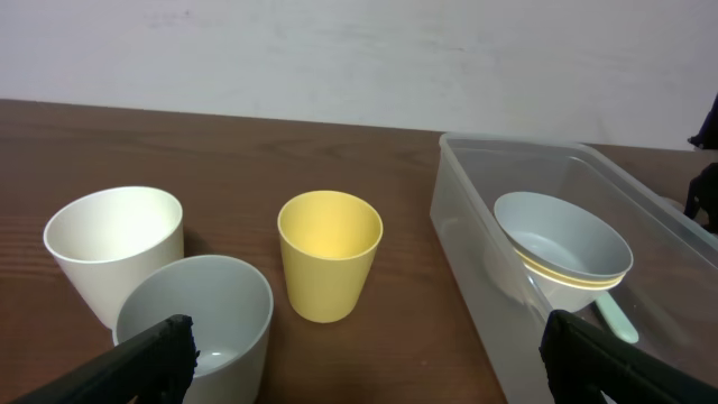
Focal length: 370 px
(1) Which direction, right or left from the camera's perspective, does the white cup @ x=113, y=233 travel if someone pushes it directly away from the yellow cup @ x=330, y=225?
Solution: left
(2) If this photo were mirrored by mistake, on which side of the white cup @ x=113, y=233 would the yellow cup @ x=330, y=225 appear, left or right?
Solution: left
